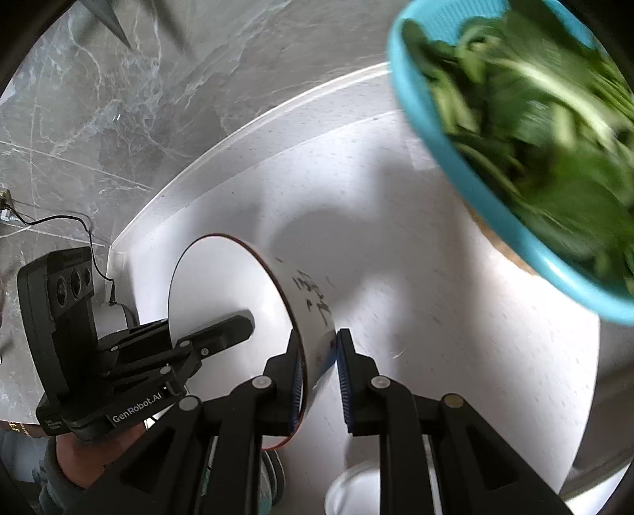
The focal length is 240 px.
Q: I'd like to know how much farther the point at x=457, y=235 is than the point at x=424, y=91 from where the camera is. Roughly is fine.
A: From the camera, the point at x=457, y=235 is more distant than the point at x=424, y=91 by 82 mm.
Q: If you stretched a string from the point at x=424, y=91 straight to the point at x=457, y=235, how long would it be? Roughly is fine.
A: The straight-line distance between the point at x=424, y=91 and the point at x=457, y=235 is 121 mm.
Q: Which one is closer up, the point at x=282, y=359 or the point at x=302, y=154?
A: Comparing the point at x=282, y=359 with the point at x=302, y=154, the nearer to the camera is the point at x=282, y=359.
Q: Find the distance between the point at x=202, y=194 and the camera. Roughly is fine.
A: The distance between the lens and the point at x=202, y=194 is 371 mm.
